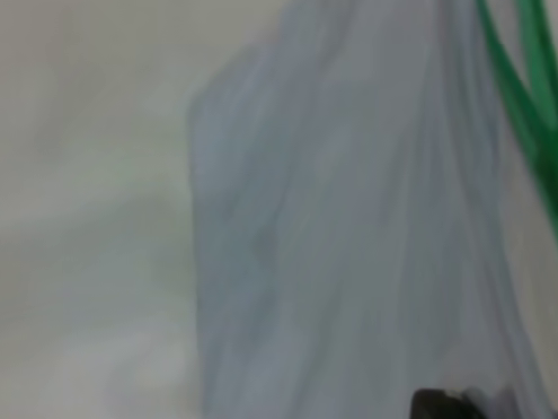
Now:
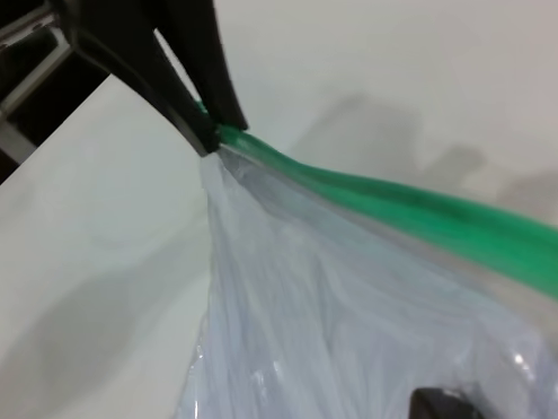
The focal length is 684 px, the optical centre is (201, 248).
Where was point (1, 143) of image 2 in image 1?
out of view
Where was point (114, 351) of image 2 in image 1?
out of view
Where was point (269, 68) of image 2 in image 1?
out of view
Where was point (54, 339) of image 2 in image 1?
out of view
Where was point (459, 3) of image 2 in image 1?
out of view
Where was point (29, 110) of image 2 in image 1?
out of view
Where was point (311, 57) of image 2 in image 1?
out of view
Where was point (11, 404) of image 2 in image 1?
out of view
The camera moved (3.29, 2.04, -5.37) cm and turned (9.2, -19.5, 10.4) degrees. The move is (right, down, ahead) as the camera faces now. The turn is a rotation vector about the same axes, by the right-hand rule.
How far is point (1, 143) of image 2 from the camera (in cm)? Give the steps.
Same point in image 1: out of view, so can't triangulate
Estimated depth ≈ 114.5 cm
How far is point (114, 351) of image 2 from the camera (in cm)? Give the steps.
Same point in image 1: out of view, so can't triangulate
Estimated depth ≈ 49.3 cm
